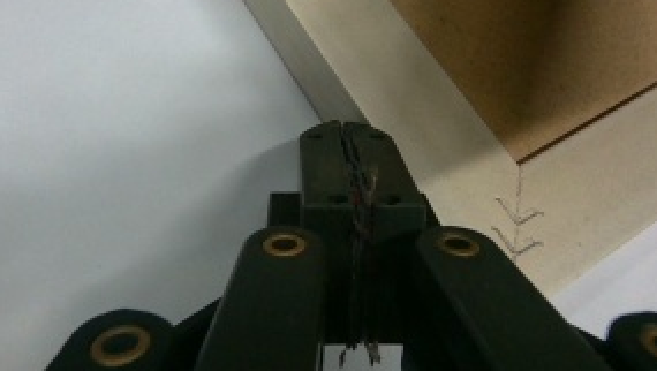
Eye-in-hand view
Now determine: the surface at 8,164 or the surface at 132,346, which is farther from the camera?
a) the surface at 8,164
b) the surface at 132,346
a
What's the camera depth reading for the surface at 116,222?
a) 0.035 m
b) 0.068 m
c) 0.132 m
c
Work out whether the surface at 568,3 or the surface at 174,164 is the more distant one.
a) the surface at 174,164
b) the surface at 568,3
b
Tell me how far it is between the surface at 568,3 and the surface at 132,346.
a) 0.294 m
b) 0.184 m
b
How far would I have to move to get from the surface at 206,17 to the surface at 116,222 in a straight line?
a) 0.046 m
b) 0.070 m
b
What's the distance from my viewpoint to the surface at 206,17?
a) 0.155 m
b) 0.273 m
a
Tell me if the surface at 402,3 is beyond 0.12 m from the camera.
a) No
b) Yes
b
